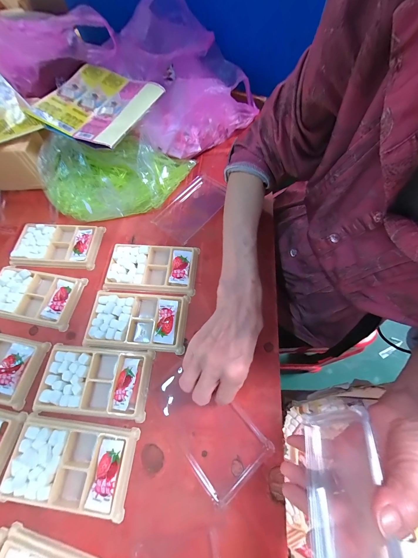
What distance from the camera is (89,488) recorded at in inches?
8.96

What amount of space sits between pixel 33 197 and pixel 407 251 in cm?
57.6

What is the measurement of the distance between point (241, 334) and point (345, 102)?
230 mm

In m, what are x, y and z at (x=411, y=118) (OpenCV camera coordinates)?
(0.143, -0.113, 0.155)

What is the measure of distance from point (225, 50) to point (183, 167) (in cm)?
25.9

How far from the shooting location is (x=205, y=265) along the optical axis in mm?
338

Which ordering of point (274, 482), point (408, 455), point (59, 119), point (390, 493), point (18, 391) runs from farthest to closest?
point (59, 119) > point (18, 391) > point (274, 482) > point (408, 455) > point (390, 493)

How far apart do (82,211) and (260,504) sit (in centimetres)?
46.7

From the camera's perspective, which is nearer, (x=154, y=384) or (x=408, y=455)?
(x=408, y=455)

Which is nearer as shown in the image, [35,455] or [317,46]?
[317,46]

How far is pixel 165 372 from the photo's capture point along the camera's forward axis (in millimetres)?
280

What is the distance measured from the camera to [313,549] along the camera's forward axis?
0.622ft

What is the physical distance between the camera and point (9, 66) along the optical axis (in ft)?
1.121

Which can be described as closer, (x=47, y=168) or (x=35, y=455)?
(x=35, y=455)

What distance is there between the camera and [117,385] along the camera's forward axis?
267 millimetres

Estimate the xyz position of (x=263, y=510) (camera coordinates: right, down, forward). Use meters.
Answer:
(0.055, 0.234, 0.222)

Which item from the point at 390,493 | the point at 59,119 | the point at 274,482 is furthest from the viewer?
the point at 59,119

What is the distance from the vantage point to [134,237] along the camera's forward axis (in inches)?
14.40

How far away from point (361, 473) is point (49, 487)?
316 millimetres

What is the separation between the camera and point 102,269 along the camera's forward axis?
343mm

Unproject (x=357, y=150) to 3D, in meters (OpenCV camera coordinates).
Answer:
(0.143, -0.123, 0.211)

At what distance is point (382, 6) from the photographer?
0.145m

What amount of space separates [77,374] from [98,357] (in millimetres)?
29
